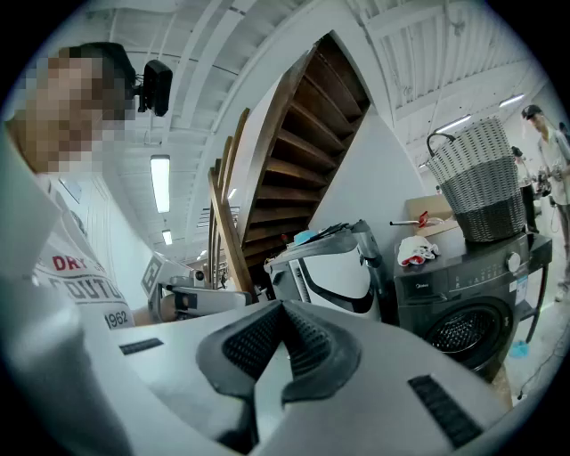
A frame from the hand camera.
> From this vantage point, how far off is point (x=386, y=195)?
144.5 cm
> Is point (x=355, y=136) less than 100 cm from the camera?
Nope
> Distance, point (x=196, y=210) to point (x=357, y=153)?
306.1 cm
